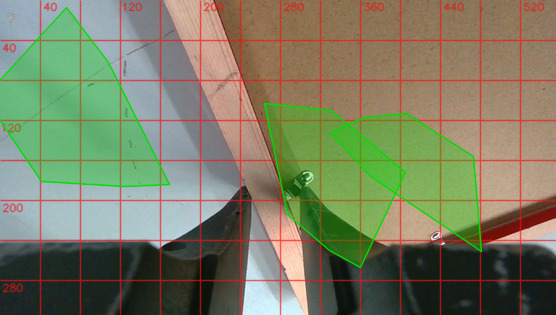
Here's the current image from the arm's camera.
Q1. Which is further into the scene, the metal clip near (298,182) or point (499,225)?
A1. point (499,225)

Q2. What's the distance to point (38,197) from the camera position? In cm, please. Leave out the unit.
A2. 13.5

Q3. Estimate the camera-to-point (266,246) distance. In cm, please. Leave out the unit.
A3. 18.1

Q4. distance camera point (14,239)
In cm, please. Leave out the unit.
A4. 14.4

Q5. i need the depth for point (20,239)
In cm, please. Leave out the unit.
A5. 14.5

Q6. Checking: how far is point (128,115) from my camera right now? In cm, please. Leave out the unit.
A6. 12.5

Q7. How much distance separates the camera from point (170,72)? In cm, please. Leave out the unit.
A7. 11.9

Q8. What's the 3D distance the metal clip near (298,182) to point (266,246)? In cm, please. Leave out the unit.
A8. 5.6

